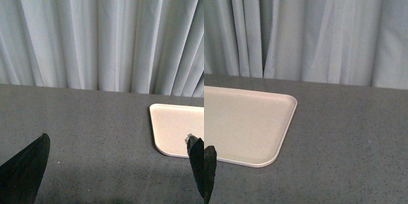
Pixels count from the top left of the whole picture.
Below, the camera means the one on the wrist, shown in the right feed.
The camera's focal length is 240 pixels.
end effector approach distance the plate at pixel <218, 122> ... 34 cm
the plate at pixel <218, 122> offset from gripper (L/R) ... 18 cm to the left
